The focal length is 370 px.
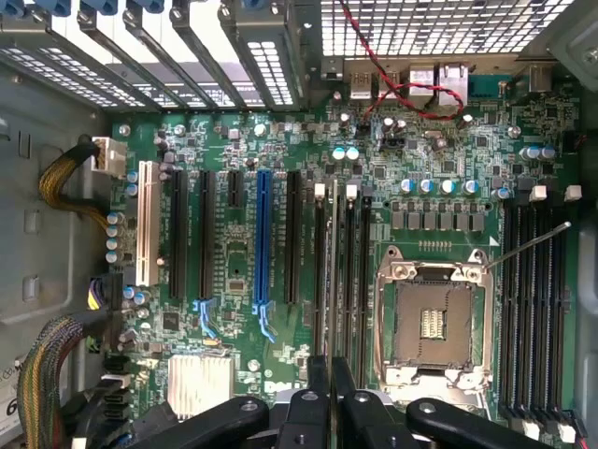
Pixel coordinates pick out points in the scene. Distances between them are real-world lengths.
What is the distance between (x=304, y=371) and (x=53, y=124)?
22.7 centimetres

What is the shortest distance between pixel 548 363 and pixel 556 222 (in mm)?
93

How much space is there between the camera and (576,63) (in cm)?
18.5

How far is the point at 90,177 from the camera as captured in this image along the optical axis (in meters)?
0.257

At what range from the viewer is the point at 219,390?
0.829 ft

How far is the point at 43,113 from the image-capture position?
215 mm

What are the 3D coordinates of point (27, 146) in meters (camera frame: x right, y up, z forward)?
(-0.153, 0.047, 0.205)

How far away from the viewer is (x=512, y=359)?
0.241 meters

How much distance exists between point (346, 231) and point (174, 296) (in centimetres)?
12.7

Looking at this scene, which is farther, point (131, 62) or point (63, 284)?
point (63, 284)

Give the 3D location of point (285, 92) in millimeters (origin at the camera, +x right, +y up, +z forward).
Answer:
(-8, 83, 222)

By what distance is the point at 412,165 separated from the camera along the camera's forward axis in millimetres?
249

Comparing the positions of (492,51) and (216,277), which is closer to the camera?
(492,51)

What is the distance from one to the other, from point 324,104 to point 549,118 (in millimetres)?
149

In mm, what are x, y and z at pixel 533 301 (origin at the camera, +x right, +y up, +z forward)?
(155, -48, 240)

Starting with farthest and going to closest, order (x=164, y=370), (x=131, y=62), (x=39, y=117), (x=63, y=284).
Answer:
(x=164, y=370) → (x=63, y=284) → (x=39, y=117) → (x=131, y=62)

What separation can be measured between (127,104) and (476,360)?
29.4 cm

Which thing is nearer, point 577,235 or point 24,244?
point 24,244

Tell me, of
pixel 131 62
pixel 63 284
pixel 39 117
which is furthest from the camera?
pixel 63 284

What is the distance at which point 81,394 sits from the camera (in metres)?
0.260

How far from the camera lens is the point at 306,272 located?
255mm

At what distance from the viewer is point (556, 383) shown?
0.237 m

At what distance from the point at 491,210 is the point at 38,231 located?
0.284 meters
